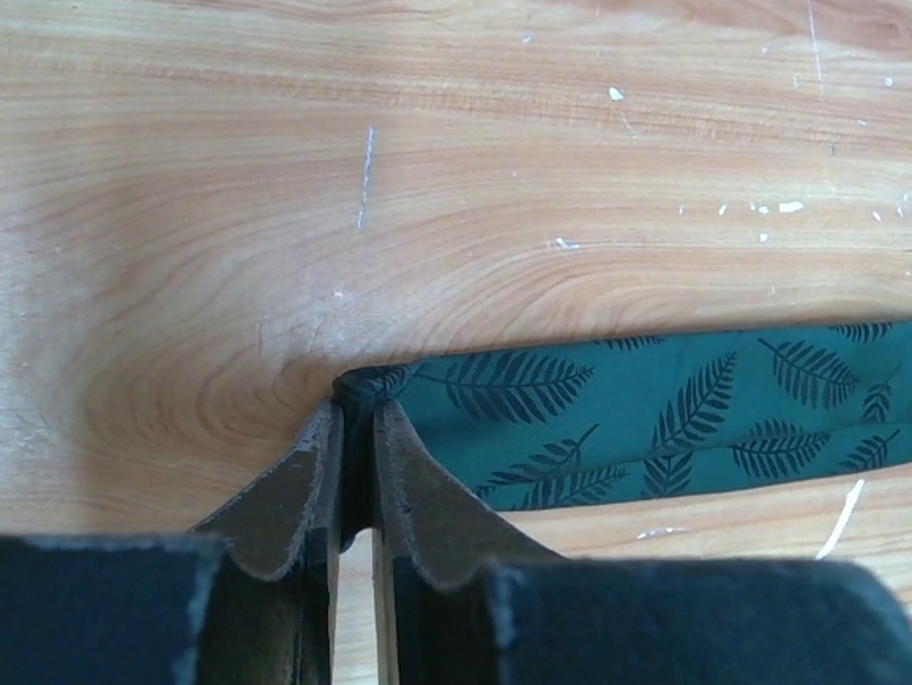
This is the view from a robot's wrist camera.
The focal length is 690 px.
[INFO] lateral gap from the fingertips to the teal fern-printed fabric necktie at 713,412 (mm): right by 99
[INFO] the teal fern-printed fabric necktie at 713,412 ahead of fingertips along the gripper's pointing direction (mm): 22
